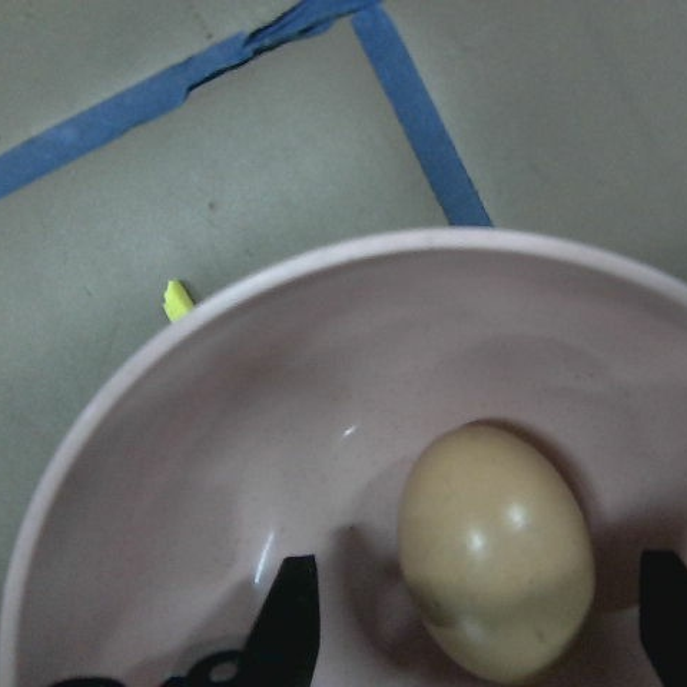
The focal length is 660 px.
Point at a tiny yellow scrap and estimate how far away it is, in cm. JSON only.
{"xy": [175, 299], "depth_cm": 17.1}
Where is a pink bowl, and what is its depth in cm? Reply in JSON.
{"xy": [394, 372], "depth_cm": 15.8}
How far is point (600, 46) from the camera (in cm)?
16.8
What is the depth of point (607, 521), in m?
0.165
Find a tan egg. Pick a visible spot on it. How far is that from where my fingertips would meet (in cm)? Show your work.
Where the fingertips would meet: pixel (475, 583), depth: about 16.0 cm
Tan egg: pixel (495, 566), depth: about 14.3 cm
Ahead = object depth - fingertip depth = 14.3 - 16.0 = -1.7 cm
Right of the fingertips: about 0.3 cm
Down from the fingertips: about -1.0 cm
Straight-line distance = sqrt(ahead^2 + right^2 + down^2) = sqrt((-1.7)^2 + 0.3^2 + (-1.0)^2) = 2.0 cm
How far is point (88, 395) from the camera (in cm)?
17.6
